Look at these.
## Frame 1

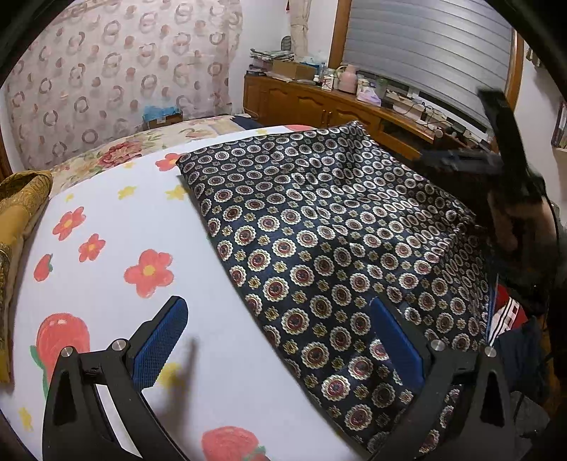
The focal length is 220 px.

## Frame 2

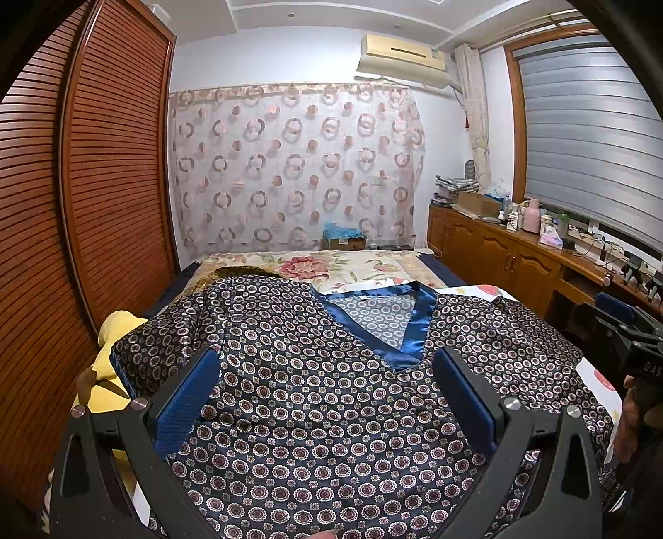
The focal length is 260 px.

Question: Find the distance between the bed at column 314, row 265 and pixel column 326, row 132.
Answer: 121.9 centimeters

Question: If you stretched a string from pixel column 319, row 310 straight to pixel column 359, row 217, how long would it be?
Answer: 185.2 centimeters

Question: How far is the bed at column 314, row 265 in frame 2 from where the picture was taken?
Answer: 135.3 centimeters

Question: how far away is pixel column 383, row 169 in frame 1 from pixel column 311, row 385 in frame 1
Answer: 25.2 centimeters

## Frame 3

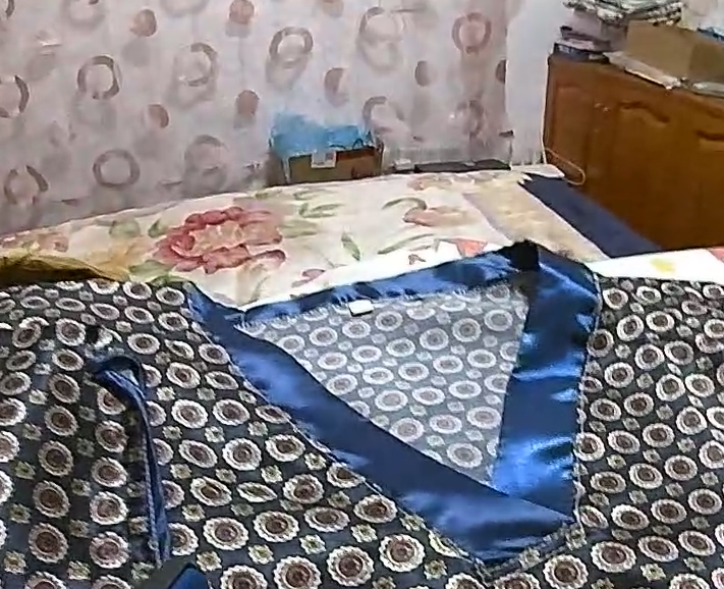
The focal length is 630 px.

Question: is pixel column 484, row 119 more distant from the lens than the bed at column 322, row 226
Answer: Yes

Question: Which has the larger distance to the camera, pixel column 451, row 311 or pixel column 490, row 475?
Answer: Pixel column 451, row 311

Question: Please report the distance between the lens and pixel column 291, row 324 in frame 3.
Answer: 36.6 centimeters

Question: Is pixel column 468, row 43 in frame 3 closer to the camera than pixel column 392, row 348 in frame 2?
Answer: No

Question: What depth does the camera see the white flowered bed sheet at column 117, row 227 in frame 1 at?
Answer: 17.5 centimeters

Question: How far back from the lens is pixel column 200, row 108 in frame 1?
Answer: 163.8 centimeters

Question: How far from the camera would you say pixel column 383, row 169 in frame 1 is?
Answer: 24.7 centimeters

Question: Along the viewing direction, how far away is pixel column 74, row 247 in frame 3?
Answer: 119.1 centimeters

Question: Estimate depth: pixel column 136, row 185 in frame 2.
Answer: 79.3 centimeters

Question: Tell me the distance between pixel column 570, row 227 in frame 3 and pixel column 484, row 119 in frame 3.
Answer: 103.3 centimeters

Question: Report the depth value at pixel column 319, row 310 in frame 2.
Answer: 40.2 centimeters

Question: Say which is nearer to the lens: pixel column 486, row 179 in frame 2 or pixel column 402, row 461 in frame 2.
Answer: Pixel column 402, row 461 in frame 2

